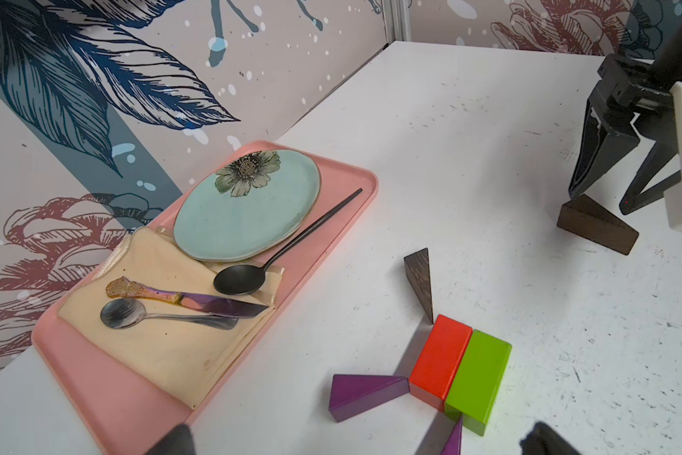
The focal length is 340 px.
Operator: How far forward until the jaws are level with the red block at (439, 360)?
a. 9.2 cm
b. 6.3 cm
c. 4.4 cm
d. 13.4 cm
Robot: d. 13.4 cm
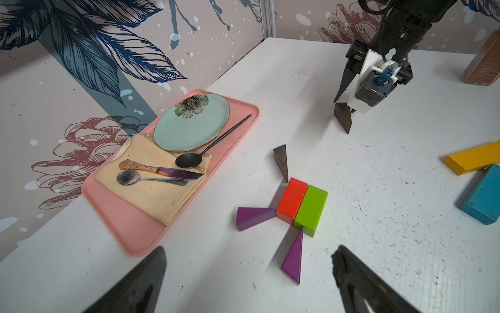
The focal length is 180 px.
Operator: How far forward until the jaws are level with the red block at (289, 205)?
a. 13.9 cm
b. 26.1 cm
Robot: a. 13.9 cm
